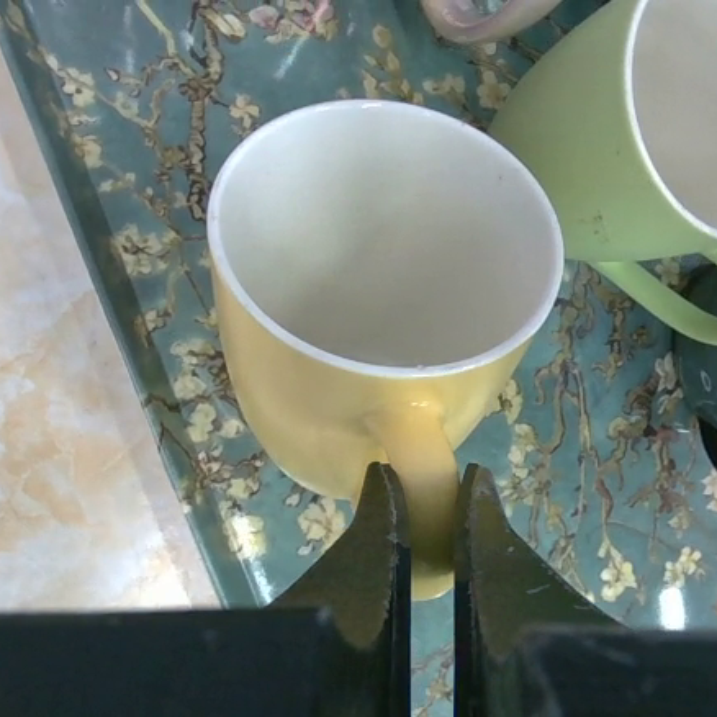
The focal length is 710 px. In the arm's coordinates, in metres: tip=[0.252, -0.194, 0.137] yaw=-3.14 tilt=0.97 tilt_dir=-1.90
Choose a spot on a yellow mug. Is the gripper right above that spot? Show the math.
Yellow mug: pixel (385, 233)
Spot straight below the gripper: (438, 484)
Error right in the picture ≈ 0.006 m (as if seen from straight overhead; perspective puts the point's pixel left of the landing spot)
Error up in the picture ≈ 0.065 m
Picture right, in the arm's axes = (cos(yaw), sin(yaw)) = (cos(-3.14), sin(-3.14)) = (-1.000, -0.002)
Picture up, in the arm's axes = (-sin(yaw), cos(yaw)) = (0.002, -1.000)
Move = error right × picture right + error up × picture up = 0.006 × (-1.000, -0.002) + 0.065 × (0.002, -1.000) = (-0.006, -0.065) m
New position = tip + move = (0.252, -0.194) + (-0.006, -0.065) = (0.246, -0.259) m
Length of the move = √((-0.006)² + (-0.065)²) = 0.065 m
Lined up (within 0.02 m)? 0.065 ≥ 0.02, so no
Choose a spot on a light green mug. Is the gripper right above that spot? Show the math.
Light green mug: pixel (665, 118)
Spot straight below the gripper: (438, 484)
Error right in the picture ≈ 0.123 m
Error up in the picture ≈ 0.125 m
Picture right, in the arm's axes = (cos(yaw), sin(yaw)) = (cos(-3.14), sin(-3.14)) = (-1.000, -0.002)
Picture up, in the arm's axes = (-sin(yaw), cos(yaw)) = (0.002, -1.000)
Move = error right × picture right + error up × picture up = 0.123 × (-1.000, -0.002) + 0.125 × (0.002, -1.000) = (-0.123, -0.125) m
New position = tip + move = (0.252, -0.194) + (-0.123, -0.125) = (0.129, -0.319) m
Length of the move = √((-0.123)² + (-0.125)²) = 0.175 m
Lined up (within 0.02 m)? 0.175 ≥ 0.02, so no
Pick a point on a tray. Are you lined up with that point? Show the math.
Tray: pixel (149, 77)
Spot straight below the gripper: (438, 484)
Error right in the picture ≈ -0.053 m
Error up in the picture ≈ 0.123 m
Picture right, in the arm's axes = (cos(yaw), sin(yaw)) = (cos(-3.14), sin(-3.14)) = (-1.000, -0.002)
Picture up, in the arm's axes = (-sin(yaw), cos(yaw)) = (0.002, -1.000)
Move = error right × picture right + error up × picture up = -0.053 × (-1.000, -0.002) + 0.123 × (0.002, -1.000) = (0.053, -0.123) m
New position = tip + move = (0.252, -0.194) + (0.053, -0.123) = (0.305, -0.317) m
Length of the move = √(0.053² + (-0.123)²) = 0.134 m
Lined up (within 0.02 m)? 0.134 ≥ 0.02, so no
